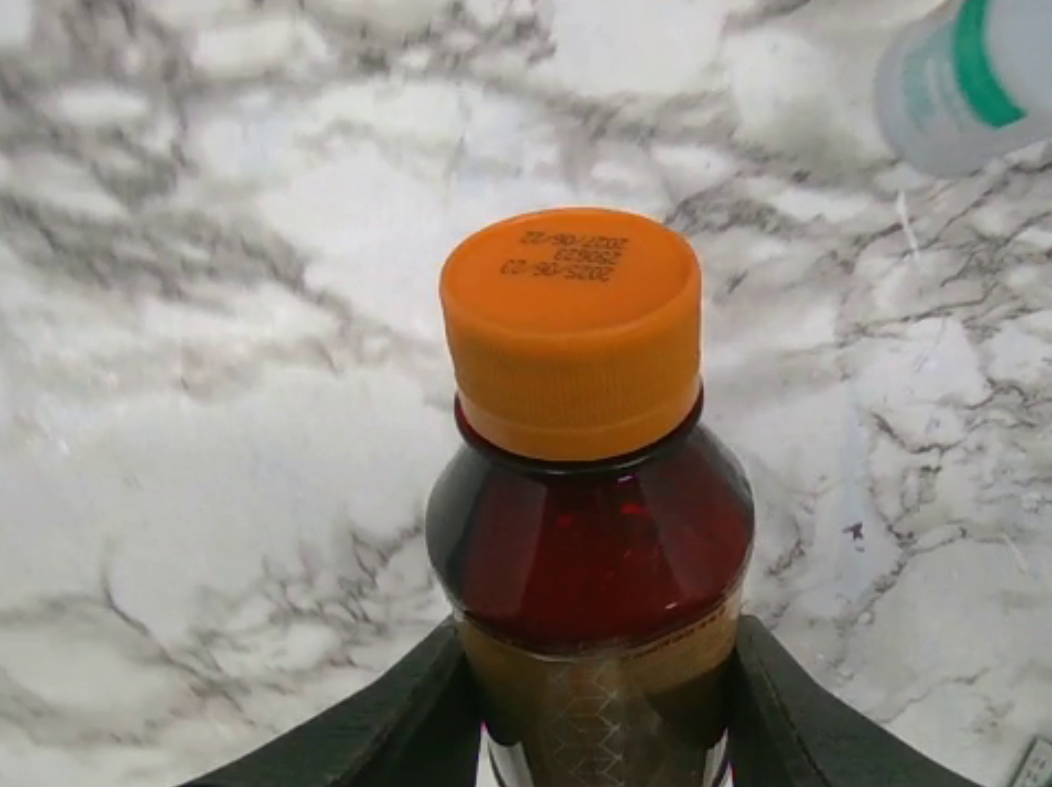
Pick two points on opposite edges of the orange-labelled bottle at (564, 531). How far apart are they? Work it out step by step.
True size ~ 4.1 cm
Edges: (426, 531), (750, 531)
Size in pixels = 750 - 426 = 324 px
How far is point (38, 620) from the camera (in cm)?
22.8
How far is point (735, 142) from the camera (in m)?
0.246
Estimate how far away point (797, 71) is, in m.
0.246
